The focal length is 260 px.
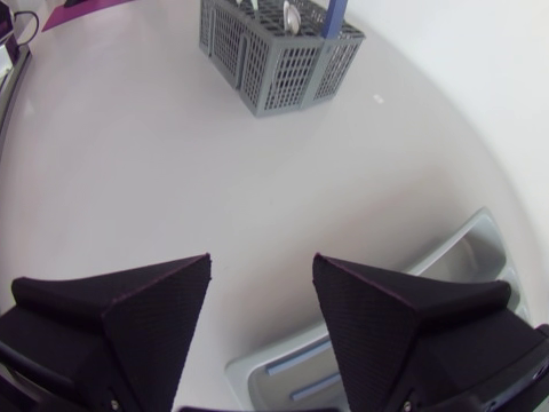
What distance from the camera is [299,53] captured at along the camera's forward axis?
24.3 centimetres

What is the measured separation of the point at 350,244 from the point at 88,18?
75.6 cm

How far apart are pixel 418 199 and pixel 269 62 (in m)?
0.257

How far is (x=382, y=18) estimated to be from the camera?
0.550 m

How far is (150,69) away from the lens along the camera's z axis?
13.03 inches

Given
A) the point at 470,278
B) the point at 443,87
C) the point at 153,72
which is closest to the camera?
the point at 470,278

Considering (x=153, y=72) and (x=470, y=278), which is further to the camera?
(x=153, y=72)

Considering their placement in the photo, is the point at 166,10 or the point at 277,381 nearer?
the point at 277,381

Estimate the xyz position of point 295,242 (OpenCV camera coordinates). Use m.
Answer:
(0.021, 0.036, 0.255)

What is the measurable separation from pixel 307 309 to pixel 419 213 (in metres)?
0.198

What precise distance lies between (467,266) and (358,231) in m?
0.185

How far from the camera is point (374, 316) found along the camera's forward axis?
0.064 meters

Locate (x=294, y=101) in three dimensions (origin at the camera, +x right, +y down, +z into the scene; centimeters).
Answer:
(2.7, -13.6, 32.0)

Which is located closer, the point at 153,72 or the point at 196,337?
the point at 196,337

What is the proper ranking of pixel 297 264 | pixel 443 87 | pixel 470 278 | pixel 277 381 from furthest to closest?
1. pixel 443 87
2. pixel 470 278
3. pixel 297 264
4. pixel 277 381

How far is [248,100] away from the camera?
31.2 centimetres

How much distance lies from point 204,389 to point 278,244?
0.155 meters

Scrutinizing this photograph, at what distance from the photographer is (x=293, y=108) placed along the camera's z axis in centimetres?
33.2

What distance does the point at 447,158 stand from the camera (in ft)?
1.244

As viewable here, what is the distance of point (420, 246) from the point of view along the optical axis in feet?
0.929

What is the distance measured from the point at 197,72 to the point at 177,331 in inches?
14.50

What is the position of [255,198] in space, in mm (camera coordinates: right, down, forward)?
(-19, -8, 267)

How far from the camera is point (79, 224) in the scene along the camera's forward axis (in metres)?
0.212
